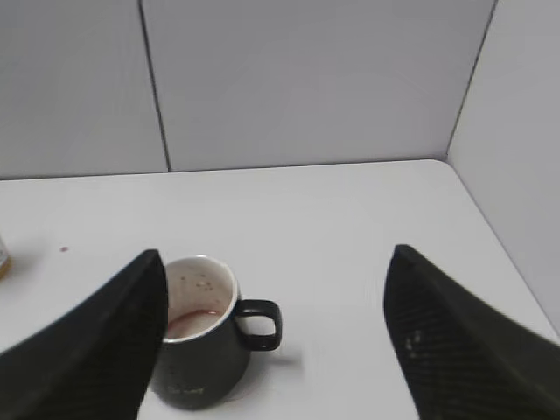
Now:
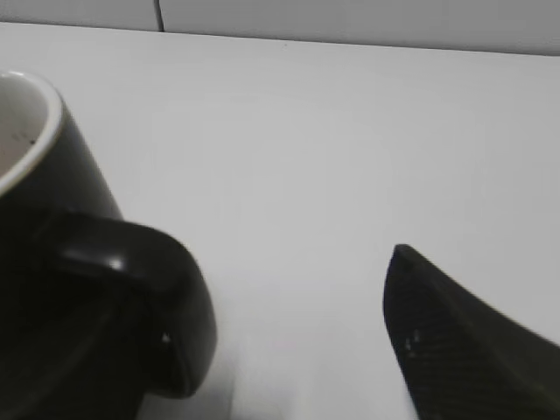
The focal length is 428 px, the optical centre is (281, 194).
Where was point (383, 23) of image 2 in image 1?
[299, 156]
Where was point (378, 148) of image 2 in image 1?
[312, 236]
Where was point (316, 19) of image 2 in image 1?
[262, 157]
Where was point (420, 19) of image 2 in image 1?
[318, 152]
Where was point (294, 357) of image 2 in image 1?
[301, 333]
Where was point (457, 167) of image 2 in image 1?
[348, 241]
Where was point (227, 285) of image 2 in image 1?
hidden
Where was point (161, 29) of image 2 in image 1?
[169, 170]
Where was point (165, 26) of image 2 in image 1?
[173, 168]
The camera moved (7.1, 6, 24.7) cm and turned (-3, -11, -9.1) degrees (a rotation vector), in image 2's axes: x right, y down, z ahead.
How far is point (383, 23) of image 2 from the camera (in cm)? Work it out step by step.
Same point in image 1: (299, 156)
Lens distortion: small
Without the rotation = (299, 156) rotated by (3, 11, 9.1) degrees = (391, 142)
Shift in y = 142 - 23 = 119 px
Pixels from centre = 142 - 194 = -52 px
Depth = (focal length * move down - pixels from centre * move ahead) / shift = (428 * 6 - (-52) * 24.7) / 119 = (2568 - (-1284.4)) / 119 = 3852.4 / 119 = 32.4 cm
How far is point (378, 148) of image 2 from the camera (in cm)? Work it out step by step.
Same point in image 1: (312, 236)
Lens distortion: small
Without the rotation = (312, 236) rotated by (3, 11, 9.1) degrees = (391, 226)
Shift in y = 226 - 148 = 78 px
Pixels from centre = 226 - 194 = 32 px
Depth = (focal length * move down - pixels from centre * move ahead) / shift = (428 * 6 - 32 * 24.7) / 78 = (2568 - 790.4) / 78 = 1777.6 / 78 = 22.8 cm
